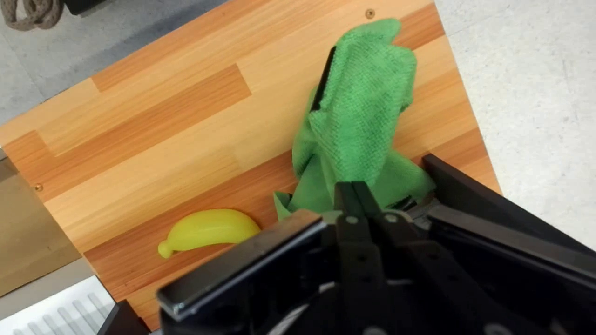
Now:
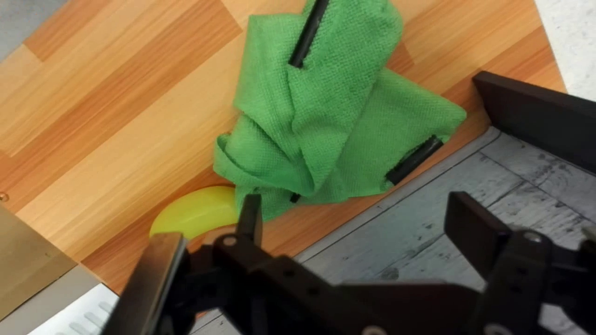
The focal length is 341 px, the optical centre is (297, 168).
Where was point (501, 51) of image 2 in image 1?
[446, 141]
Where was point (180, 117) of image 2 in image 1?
[193, 149]
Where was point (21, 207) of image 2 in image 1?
[50, 198]
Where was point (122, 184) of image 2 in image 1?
[135, 193]
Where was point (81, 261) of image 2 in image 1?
[84, 253]
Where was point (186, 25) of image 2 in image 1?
[212, 84]
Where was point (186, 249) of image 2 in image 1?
on the gripper
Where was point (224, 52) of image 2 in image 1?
[235, 107]
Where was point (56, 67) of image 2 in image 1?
[109, 97]
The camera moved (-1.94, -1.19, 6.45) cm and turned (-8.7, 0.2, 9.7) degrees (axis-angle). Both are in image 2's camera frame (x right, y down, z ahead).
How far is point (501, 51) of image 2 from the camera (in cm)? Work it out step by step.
Match in image 1: (446, 141)
Lens distortion: small
Corrected for the turn = (446, 141) rotated by (8.7, -0.2, -9.7) degrees = (438, 63)
Shift in x = 438 - 501 = -63 px
Pixels from centre = 438 - 297 = 141 px
Depth = (focal length * move right - pixels from centre * move ahead) / shift = (341 * (-1.94) - 141 * 6.45) / (-63) = (-661.54 - 909.45) / (-63) = -1570.99 / (-63) = 24.9 cm
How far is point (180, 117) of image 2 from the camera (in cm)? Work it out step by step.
Match in image 1: (193, 149)
Lens distortion: small
Corrected for the turn = (193, 149) rotated by (8.7, -0.2, -9.7) degrees = (184, 115)
Shift in x = 184 - 180 = 4 px, too small to triangulate
Estimated depth ~ 25.0 cm
